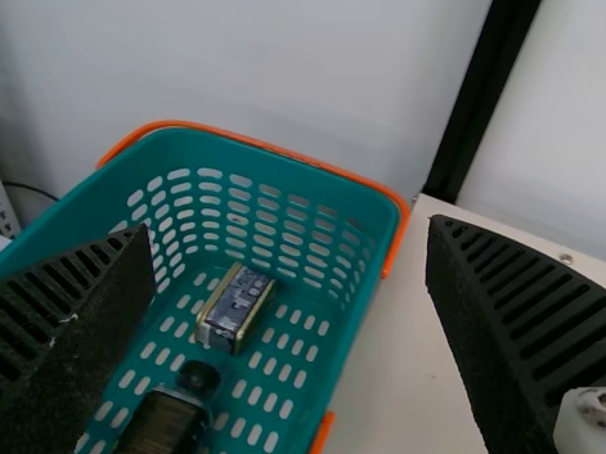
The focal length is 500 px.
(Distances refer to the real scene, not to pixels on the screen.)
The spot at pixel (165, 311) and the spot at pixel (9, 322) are 18.8in apart.
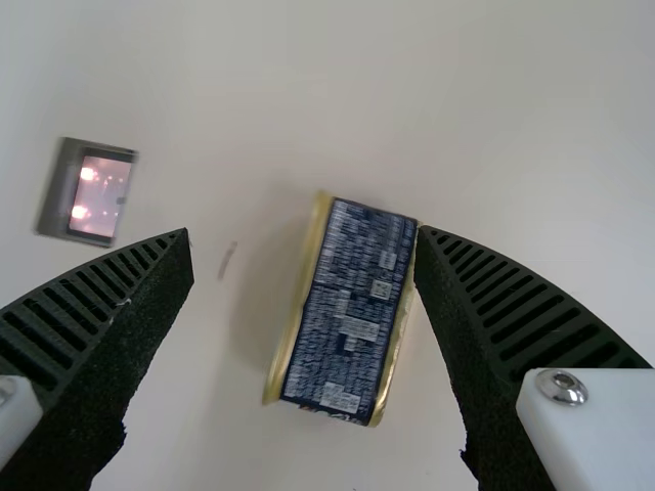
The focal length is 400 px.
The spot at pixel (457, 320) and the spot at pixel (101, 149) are 9.6in apart.
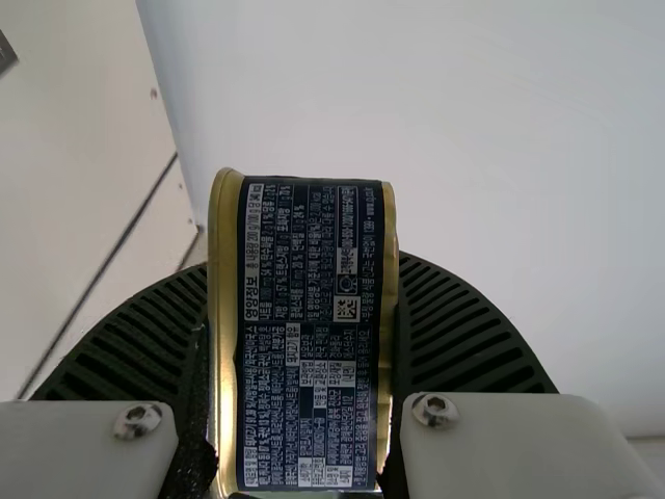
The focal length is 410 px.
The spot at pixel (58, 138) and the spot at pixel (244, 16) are 11.7in apart.
